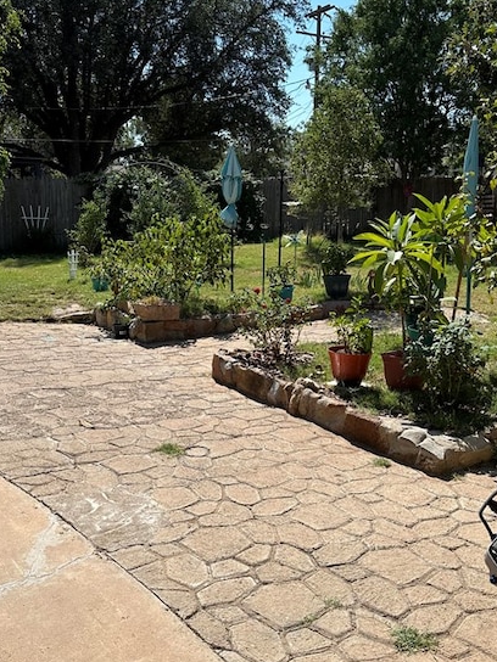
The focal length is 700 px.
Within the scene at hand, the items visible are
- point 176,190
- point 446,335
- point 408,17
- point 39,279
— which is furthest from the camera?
point 408,17

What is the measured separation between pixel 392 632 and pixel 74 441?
2.63 m

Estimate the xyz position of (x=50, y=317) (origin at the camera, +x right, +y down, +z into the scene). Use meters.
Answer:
(-2.47, -0.18, 8.99)

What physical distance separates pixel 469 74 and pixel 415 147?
51.9 feet

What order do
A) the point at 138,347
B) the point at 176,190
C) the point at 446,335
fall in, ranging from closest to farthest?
the point at 446,335
the point at 138,347
the point at 176,190

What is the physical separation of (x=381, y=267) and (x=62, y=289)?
20.8 feet

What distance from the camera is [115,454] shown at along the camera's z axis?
14.4 feet

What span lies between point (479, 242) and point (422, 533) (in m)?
1.46

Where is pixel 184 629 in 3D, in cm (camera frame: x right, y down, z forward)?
(-23, 109, 264)

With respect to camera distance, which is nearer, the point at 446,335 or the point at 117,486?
the point at 117,486

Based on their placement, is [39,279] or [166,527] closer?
[166,527]

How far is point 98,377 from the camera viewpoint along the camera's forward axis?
6.23 meters

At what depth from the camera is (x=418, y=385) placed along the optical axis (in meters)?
5.25

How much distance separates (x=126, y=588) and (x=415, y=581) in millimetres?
1189

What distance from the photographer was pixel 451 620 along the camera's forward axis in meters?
2.68

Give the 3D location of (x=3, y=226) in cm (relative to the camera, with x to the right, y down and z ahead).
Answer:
(-554, -237, 1619)

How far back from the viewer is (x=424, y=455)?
4.19m

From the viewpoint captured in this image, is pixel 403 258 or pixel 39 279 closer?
pixel 403 258

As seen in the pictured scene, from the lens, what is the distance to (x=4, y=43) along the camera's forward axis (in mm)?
11291

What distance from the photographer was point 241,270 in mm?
12426

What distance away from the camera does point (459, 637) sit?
2.57 m

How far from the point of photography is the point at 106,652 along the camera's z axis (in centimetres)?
251

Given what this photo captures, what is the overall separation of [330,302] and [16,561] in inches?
269
